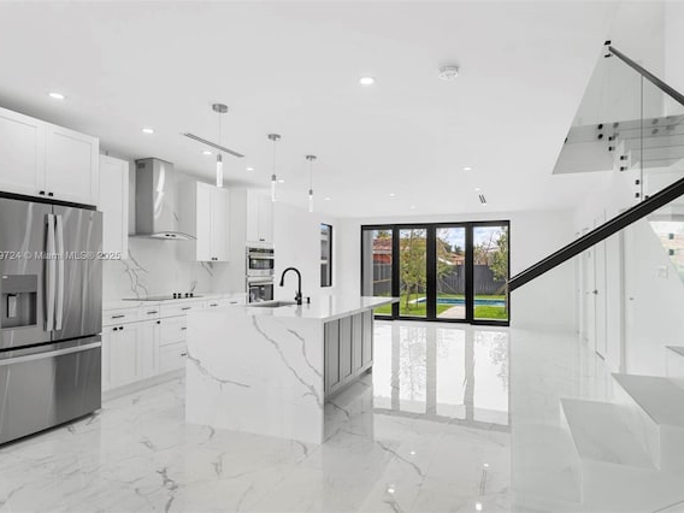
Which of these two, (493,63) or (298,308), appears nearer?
(493,63)

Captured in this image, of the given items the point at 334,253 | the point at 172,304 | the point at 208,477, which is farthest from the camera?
the point at 334,253

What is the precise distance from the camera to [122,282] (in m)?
4.87

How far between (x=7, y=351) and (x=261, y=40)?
9.16 ft

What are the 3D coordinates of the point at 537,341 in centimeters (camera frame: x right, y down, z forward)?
(318, 138, 697)

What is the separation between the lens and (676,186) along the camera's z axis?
1.78 metres

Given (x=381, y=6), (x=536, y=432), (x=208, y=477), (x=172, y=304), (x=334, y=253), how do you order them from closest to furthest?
(x=381, y=6) → (x=208, y=477) → (x=536, y=432) → (x=172, y=304) → (x=334, y=253)

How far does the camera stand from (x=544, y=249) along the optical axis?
8.68 meters

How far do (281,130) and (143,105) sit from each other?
3.65 feet

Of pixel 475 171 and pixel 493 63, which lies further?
pixel 475 171

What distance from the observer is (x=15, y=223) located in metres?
3.18

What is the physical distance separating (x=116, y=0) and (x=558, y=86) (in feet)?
8.68

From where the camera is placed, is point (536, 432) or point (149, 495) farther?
point (536, 432)

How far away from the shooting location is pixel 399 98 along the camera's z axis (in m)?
3.15

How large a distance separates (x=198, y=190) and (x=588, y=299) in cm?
616

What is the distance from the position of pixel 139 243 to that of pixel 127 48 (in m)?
3.02

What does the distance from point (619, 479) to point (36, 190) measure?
408 centimetres

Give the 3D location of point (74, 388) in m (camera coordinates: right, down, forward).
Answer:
(-2.16, 1.07, 3.56)

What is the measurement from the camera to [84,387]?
3647 millimetres

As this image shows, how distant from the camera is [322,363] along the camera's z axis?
3172mm

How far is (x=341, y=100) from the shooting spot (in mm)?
3208

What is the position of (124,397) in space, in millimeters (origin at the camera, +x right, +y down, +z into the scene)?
(-2107, 1374, 4260)

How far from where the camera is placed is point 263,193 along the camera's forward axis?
6.69m
